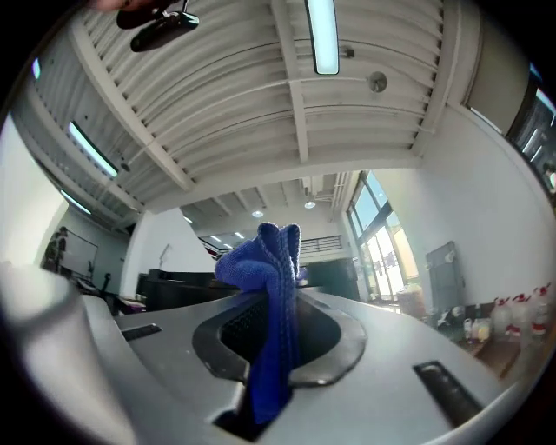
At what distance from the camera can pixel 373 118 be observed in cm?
123.0

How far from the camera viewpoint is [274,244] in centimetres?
10.2

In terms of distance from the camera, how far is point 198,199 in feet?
6.777

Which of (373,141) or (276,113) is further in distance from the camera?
(373,141)

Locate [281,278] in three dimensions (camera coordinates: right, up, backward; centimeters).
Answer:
(0.0, -4.0, -9.0)

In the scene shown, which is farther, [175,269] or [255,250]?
[175,269]

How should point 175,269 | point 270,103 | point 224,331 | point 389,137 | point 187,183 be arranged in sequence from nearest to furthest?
point 224,331 < point 270,103 < point 389,137 < point 187,183 < point 175,269

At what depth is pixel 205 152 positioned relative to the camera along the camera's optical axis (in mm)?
1602

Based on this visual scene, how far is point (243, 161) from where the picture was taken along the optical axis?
1.821 m

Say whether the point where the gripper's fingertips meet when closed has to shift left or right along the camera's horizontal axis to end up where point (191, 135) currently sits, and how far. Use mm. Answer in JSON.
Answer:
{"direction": "left", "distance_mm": 1187}

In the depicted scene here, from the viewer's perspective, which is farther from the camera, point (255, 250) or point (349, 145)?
point (349, 145)

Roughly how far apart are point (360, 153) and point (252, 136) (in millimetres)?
1508

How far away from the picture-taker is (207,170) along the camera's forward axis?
6.195 feet

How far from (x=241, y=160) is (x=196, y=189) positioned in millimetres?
937

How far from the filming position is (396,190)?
87.82 inches

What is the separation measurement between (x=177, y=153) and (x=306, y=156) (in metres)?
1.859

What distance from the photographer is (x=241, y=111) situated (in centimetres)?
120.6

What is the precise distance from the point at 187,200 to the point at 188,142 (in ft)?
3.479

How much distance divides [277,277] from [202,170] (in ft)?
7.744

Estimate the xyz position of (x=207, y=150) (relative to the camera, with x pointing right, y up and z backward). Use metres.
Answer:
(-1.065, 1.021, -1.582)

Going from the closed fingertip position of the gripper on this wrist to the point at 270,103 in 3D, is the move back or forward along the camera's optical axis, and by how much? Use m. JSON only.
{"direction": "forward", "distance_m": 1.051}

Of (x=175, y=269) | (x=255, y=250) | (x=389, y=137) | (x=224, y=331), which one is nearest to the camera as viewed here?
(x=224, y=331)

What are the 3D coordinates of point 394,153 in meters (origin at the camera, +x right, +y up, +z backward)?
(1.737, 1.066, -1.507)

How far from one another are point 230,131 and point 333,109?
127.4 cm

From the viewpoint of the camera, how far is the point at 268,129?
1437 mm

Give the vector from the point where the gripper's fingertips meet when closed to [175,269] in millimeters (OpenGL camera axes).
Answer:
(-2881, -1238, -2775)

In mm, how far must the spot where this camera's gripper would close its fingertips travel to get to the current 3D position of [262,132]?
1820
